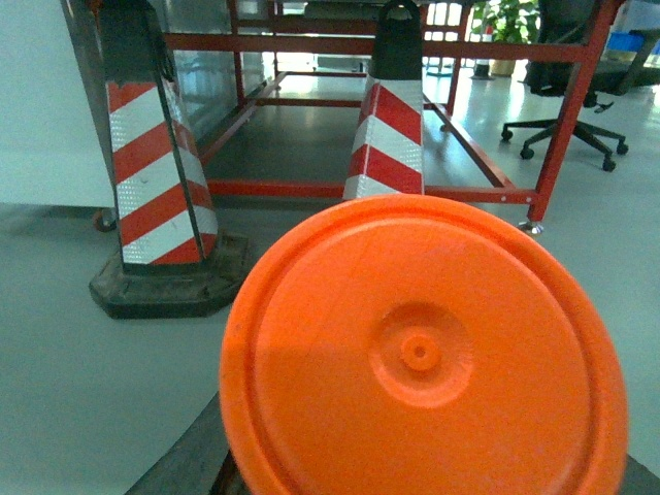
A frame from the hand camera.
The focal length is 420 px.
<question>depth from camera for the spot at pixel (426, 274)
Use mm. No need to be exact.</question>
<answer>67</answer>
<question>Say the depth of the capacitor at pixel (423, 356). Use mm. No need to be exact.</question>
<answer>70</answer>
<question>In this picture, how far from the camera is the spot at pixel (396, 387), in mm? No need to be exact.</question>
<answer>70</answer>
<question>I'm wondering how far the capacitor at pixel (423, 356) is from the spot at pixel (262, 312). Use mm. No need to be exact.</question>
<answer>28</answer>
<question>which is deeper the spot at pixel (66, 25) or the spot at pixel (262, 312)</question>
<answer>spot at pixel (66, 25)</answer>
